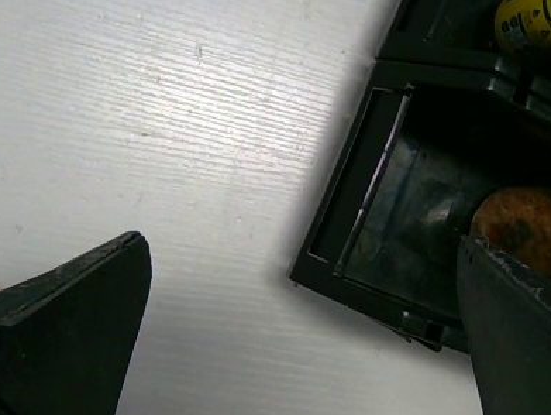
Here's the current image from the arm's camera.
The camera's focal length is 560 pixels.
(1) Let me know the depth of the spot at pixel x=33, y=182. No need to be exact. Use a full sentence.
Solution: The distance between the lens and the spot at pixel x=33, y=182 is 277 mm.
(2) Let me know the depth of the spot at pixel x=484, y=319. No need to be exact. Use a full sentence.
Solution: The distance between the lens and the spot at pixel x=484, y=319 is 121 mm.
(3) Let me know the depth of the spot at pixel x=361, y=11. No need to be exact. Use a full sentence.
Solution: The distance between the lens and the spot at pixel x=361, y=11 is 308 mm.
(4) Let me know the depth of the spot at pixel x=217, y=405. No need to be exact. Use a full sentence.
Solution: The distance between the lens and the spot at pixel x=217, y=405 is 295 mm.
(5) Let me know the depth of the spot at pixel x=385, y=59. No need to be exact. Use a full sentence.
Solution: The distance between the lens and the spot at pixel x=385, y=59 is 276 mm.
